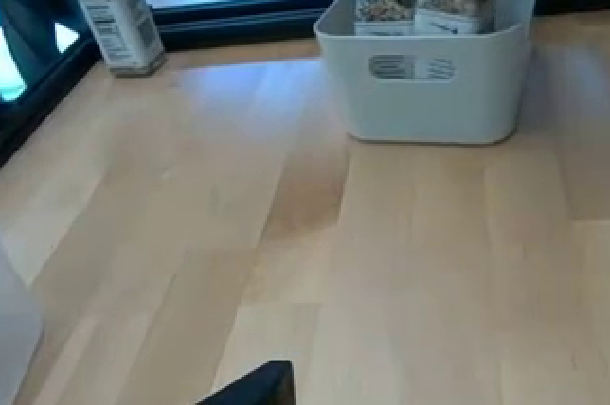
> If the white-capped jar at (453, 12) were nudged away from the picture's centre line, which way would it travel, left or right?
Right
> If arms enter from the left and right edges of the photo and the nearer arm always does the grasp, should the right arm take the grey bin at (429, 89)?
Yes
> A crop window starts centred on the image; to move it farther from the white-capped jar, should it slide right or left?
Left
> If you had to point to where the grey bin at (429, 89) is, would you point right or left of centre?
Right
